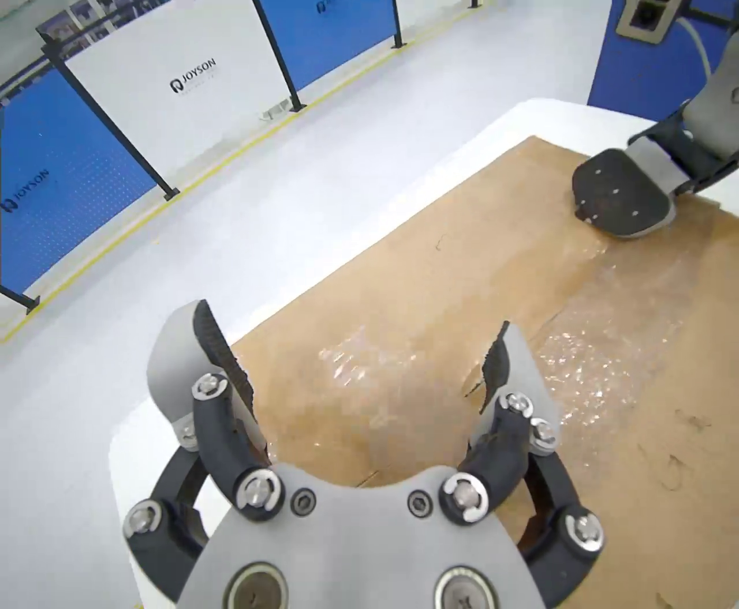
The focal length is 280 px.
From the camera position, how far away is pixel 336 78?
2.51 meters

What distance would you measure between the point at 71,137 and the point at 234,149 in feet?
3.56

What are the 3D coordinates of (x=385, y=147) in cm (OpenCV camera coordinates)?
(18.2, -106.5, 178.0)

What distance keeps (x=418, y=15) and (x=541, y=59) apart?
1529mm

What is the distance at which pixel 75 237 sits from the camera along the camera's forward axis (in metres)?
1.90

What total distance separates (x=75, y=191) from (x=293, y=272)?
70.10 inches

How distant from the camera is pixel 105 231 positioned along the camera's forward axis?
200.5 cm

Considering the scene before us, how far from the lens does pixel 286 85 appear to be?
2277 mm

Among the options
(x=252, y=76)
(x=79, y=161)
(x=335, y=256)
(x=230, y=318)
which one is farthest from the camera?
(x=252, y=76)

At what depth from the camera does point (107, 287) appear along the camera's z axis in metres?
1.72

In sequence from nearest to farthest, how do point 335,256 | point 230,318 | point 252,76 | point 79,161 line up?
point 335,256
point 230,318
point 79,161
point 252,76

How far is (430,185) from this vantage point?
0.47m

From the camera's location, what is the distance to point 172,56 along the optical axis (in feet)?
5.65

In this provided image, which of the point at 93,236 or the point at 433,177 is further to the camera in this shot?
the point at 93,236

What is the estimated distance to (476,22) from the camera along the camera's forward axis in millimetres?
2654

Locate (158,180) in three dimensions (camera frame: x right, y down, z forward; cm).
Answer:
(-153.9, -100.5, 205.4)

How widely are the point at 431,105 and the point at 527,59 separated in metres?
0.93

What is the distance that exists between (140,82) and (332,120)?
4.386 ft

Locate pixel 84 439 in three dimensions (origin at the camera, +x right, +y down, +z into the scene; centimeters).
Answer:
(-125.2, 59.3, 116.9)

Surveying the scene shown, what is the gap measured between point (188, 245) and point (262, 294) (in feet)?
2.55

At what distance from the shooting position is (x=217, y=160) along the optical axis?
225.2cm

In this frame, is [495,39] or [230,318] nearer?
[230,318]
